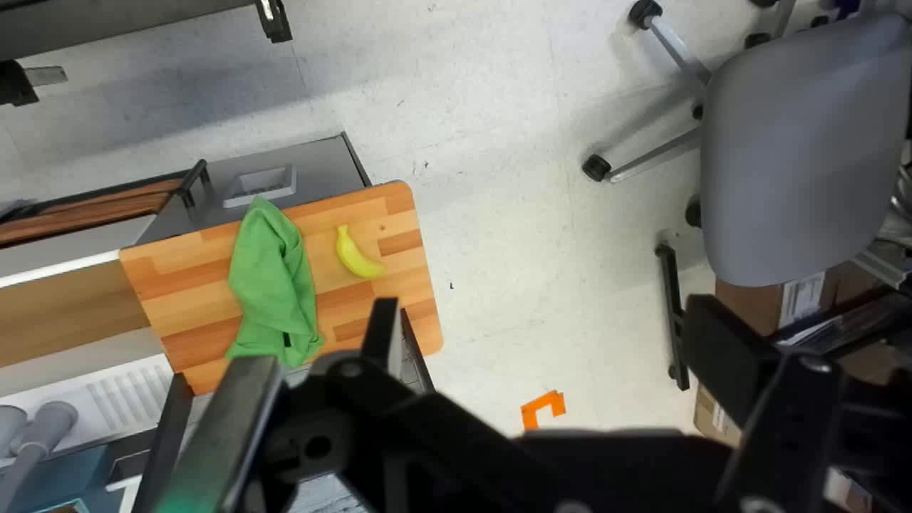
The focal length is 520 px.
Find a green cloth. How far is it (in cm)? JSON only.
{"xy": [274, 292], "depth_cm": 69.5}
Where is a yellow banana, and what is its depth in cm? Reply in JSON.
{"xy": [355, 257], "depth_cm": 72.4}
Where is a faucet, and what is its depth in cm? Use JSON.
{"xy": [53, 425], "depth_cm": 69.3}
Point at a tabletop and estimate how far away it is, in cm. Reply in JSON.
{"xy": [185, 306], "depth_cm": 71.7}
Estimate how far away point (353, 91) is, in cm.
118.4
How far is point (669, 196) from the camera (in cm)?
149.6
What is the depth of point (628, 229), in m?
1.51
